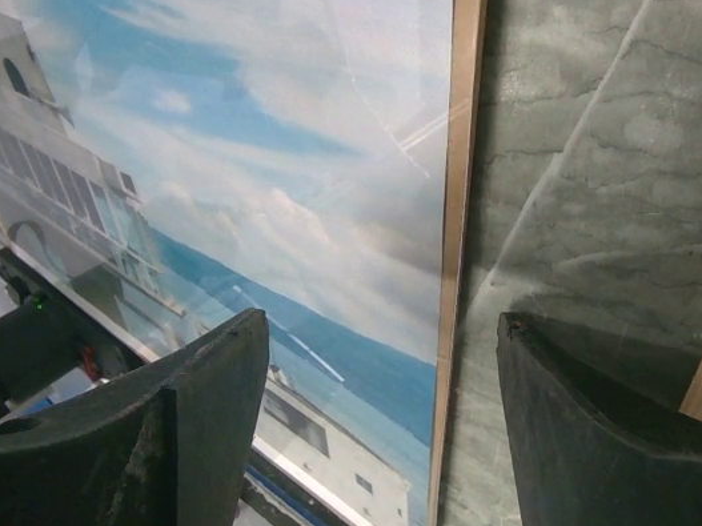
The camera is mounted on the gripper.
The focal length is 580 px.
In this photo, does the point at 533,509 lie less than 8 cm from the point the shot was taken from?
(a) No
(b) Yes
a
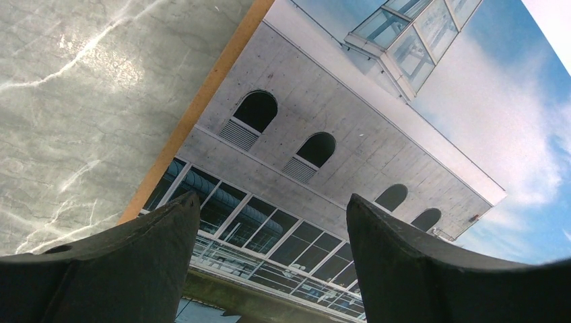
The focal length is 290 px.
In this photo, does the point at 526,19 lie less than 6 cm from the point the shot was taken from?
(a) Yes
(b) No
b
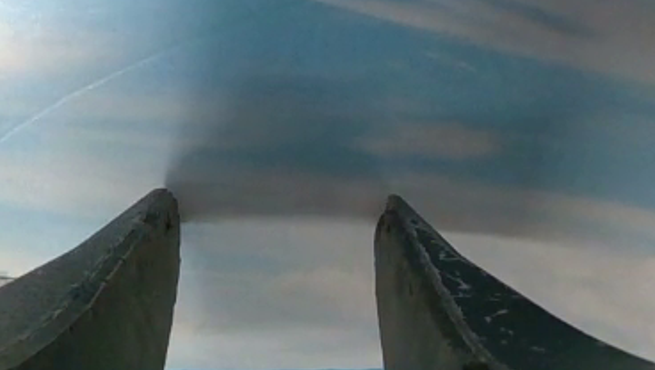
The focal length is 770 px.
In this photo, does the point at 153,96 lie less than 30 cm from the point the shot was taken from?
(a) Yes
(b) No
a
